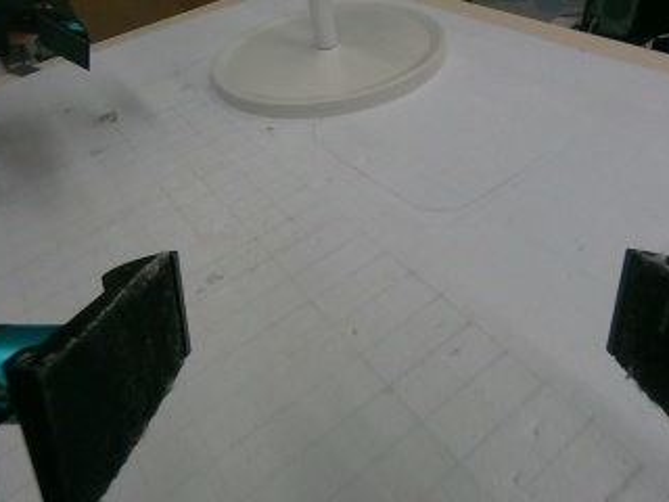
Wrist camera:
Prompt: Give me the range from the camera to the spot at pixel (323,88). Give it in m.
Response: Roughly 0.348 metres from the viewpoint.

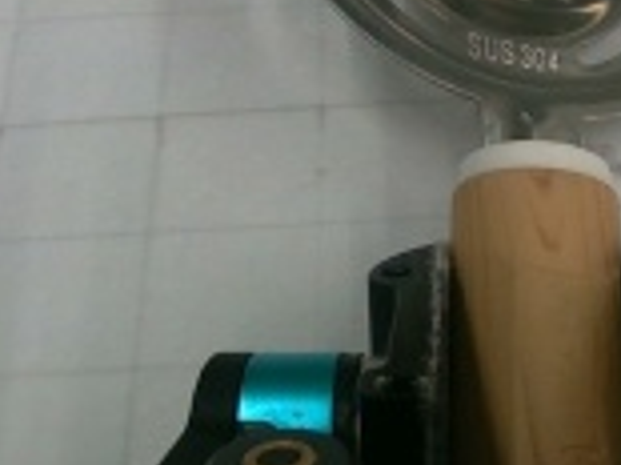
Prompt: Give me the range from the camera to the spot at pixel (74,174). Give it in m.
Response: Roughly 0.134 metres from the viewpoint.

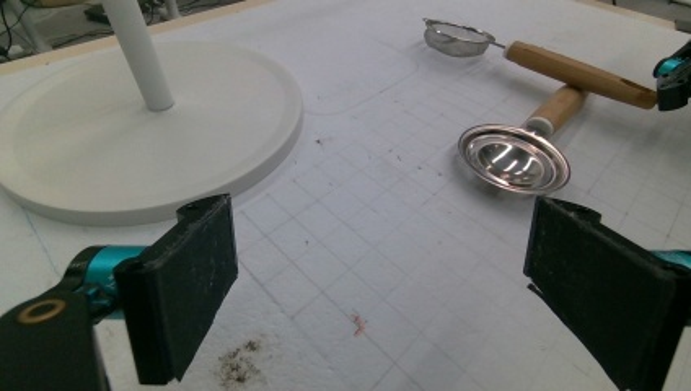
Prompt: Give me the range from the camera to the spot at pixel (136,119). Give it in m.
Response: Roughly 0.249 metres from the viewpoint.

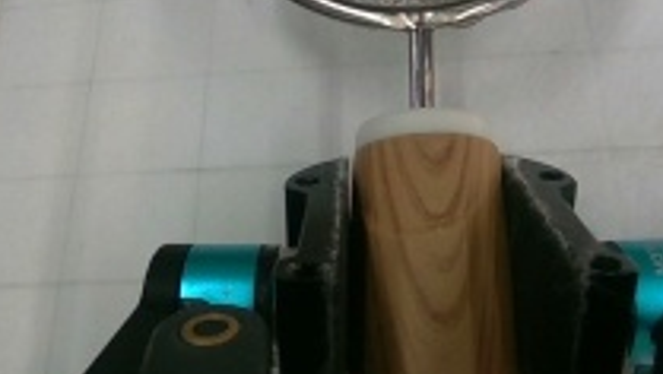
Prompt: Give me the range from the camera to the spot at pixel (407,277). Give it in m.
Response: Roughly 0.081 metres from the viewpoint.

